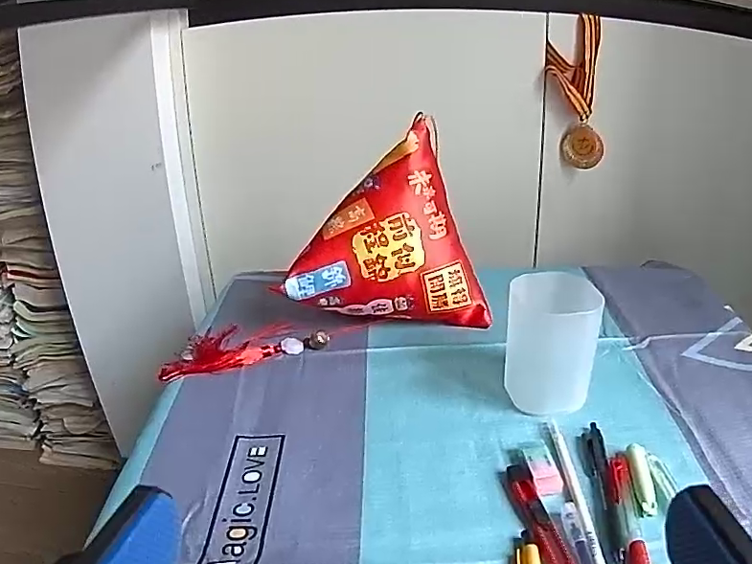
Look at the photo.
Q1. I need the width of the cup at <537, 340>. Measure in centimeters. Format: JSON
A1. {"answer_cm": 6.9}

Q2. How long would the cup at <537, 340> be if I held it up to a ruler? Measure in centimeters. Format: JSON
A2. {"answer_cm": 11.6}

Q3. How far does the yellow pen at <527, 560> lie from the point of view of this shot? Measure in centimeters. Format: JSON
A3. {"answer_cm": 33.0}

